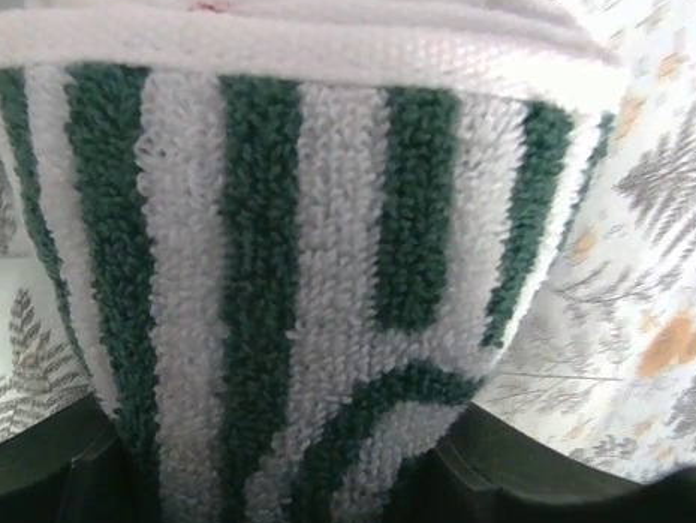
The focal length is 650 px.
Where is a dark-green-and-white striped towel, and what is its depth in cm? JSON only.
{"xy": [294, 114], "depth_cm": 6.6}
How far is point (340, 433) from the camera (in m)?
0.09
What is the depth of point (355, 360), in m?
0.08
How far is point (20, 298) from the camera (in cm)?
16.4
